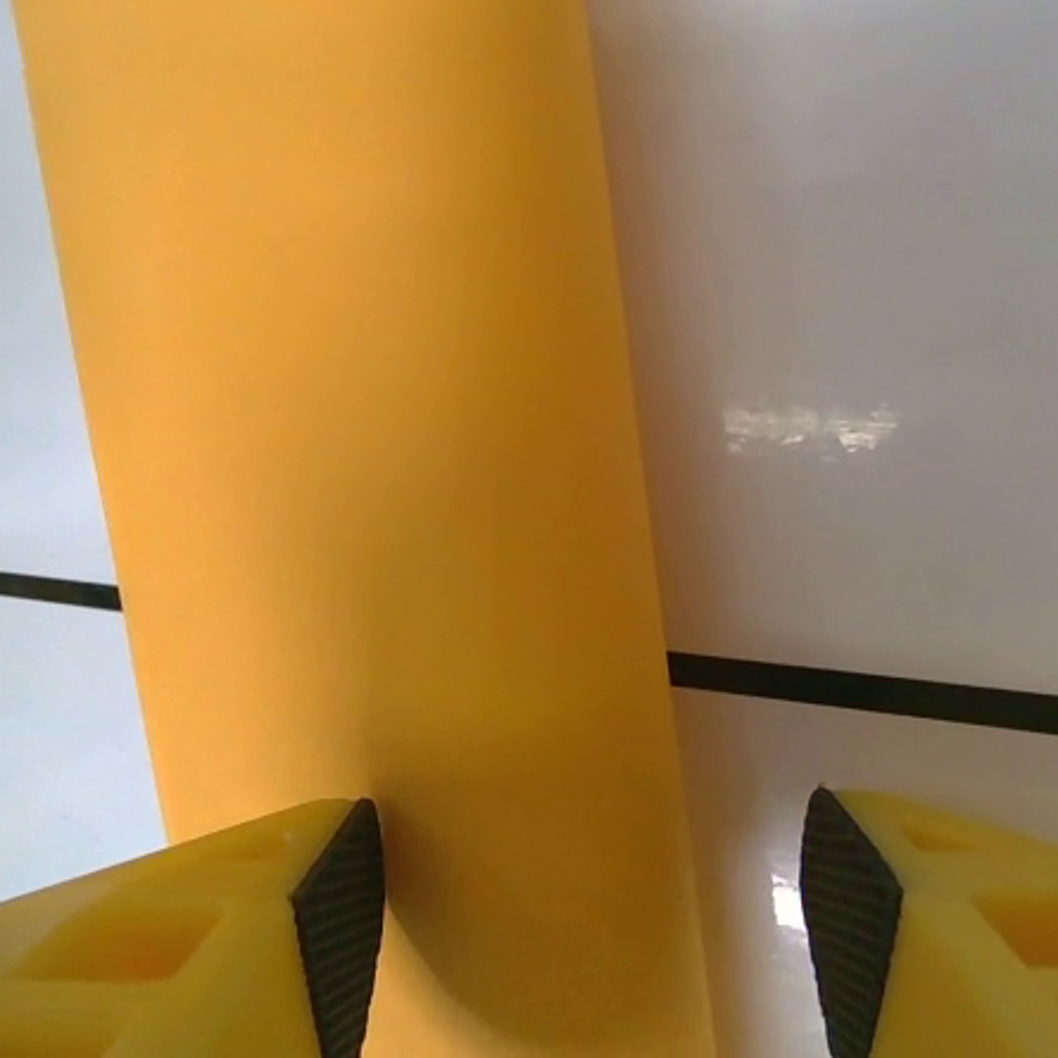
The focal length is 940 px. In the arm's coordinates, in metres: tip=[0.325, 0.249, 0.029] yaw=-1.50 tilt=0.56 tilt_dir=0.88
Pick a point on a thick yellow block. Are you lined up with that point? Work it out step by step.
Thick yellow block: pixel (469, 631)
Spot straight below the gripper: (592, 844)
Error right in the picture ≈ -0.008 m
Error up in the picture ≈ 0.023 m
Picture right, in the arm's axes = (cos(yaw), sin(yaw)) = (cos(-1.50), sin(-1.50)) = (0.071, -0.997)
Picture up, in the arm's axes = (-sin(yaw), cos(yaw)) = (0.997, 0.071)
Move = error right × picture right + error up × picture up = -0.008 × (0.071, -0.997) + 0.023 × (0.997, 0.071) = (0.022, 0.010) m
Target = tip + move = (0.325, 0.249) + (0.022, 0.010) = (0.347, 0.259) m
Distance to move = √(0.022² + 0.010²) = 0.024 m
Lined up (within 0.02 m)? 0.024 ≥ 0.02, so no
